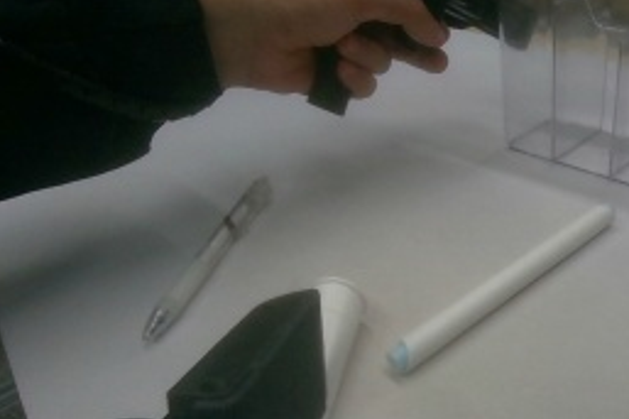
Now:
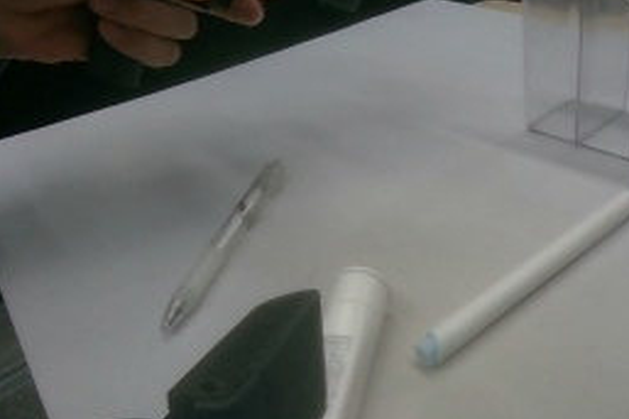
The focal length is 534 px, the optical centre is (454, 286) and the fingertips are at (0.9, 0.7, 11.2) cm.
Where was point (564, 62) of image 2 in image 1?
[540, 83]
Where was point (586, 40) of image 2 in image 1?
[559, 62]
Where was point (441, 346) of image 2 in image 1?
[412, 354]
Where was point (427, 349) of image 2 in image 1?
[398, 356]
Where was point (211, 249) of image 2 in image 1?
[195, 261]
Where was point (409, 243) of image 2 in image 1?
[387, 256]
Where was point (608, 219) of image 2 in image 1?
[581, 233]
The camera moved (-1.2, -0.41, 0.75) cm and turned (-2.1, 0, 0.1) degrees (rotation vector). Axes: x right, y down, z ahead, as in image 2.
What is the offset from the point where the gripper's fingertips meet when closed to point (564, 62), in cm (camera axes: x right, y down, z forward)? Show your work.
Match in image 1: (540, 83)
Lens distortion: small
Corrected for the turn = (540, 83) rotated by (2.1, 0, -0.1) degrees = (541, 60)
Parallax in x = 541 - 564 = -23 px
Pixels from centre = 541 - 454 = 87 px
Depth = (focal length · move right - pixels from centre · move ahead) / parallax = (534 · (-1.2) - 87 · 0.75) / (-23) = (-640.8 - 65.25) / (-23) = -706.05 / (-23) = 30.7 cm
Right of the camera = (x - centre x) · depth / focal length = (564 - 454) · 30.7 / 534 = 6.3 cm
Down from the camera = (y - centre y) · depth / focal length = (62 - 286) · 30.7 / 534 = -12.9 cm
Offset = (right, down, depth) - fingertips = (6.3, -12.9, 30.7) - (0.9, 0.7, 11.2) = (5.4, -13.6, 19.5) cm
Between the fingers? no
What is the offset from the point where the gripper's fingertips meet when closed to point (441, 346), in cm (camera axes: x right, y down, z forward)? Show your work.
Match in image 1: (412, 354)
Lens distortion: small
Corrected for the turn = (412, 354) rotated by (2.1, 0, -0.1) degrees = (412, 334)
Parallax in x = 412 - 441 = -29 px
Pixels from centre = 412 - 454 = -42 px
Depth = (focal length · move right - pixels from centre · move ahead) / parallax = (534 · (-1.2) - (-42) · 0.75) / (-29) = (-640.8 - (-31.5)) / (-29) = -609.3 / (-29) = 21.0 cm
Right of the camera = (x - centre x) · depth / focal length = (441 - 454) · 21.0 / 534 = -0.5 cm
Down from the camera = (y - centre y) · depth / focal length = (346 - 286) · 21.0 / 534 = 2.4 cm
Offset = (right, down, depth) - fingertips = (-0.5, 2.4, 21.0) - (0.9, 0.7, 11.2) = (-1.4, 1.7, 9.8) cm
Between the fingers? no
